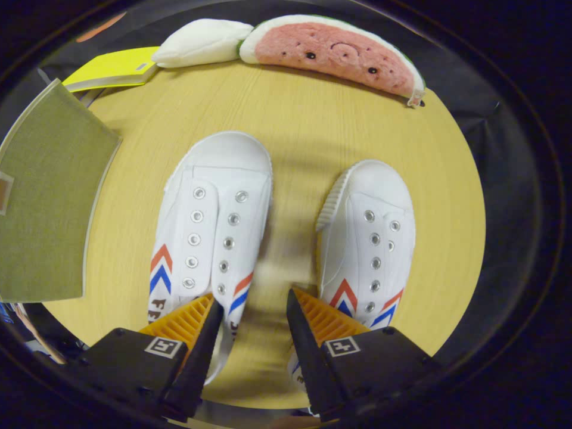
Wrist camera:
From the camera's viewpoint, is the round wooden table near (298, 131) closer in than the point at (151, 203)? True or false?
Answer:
False.
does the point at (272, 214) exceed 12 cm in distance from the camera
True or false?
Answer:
True.
